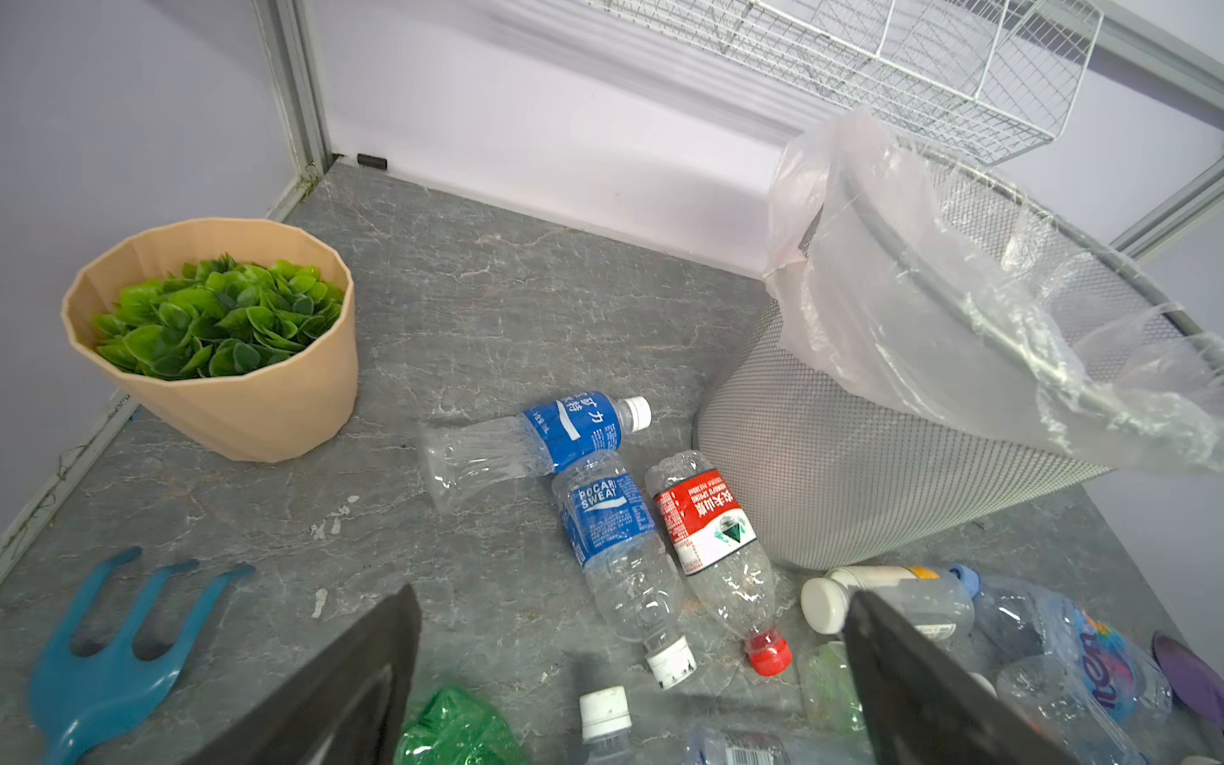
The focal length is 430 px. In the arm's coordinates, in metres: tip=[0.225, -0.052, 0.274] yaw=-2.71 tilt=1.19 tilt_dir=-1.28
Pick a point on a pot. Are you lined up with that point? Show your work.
Pot: pixel (265, 410)
Where the gripper would land if lowered straight down: (496, 718)
Offset right in the image ~ -0.172 m
Offset up in the image ~ 0.141 m
Image right, in the arm's axes = (cos(yaw), sin(yaw)) = (cos(-2.71), sin(-2.71)) = (-0.908, -0.418)
Image up, in the arm's axes = (-sin(yaw), cos(yaw)) = (0.418, -0.908)
Move = offset right * image right + offset up * image up = -0.172 * (-0.908, -0.418) + 0.141 * (0.418, -0.908) = (0.215, -0.056) m
New position = tip + move = (0.225, -0.052) + (0.215, -0.056) = (0.440, -0.108) m
Length of the move = sqrt(0.215**2 + (-0.056)**2) = 0.222 m
Lined up (within 0.02 m)? 0.222 >= 0.02, so no
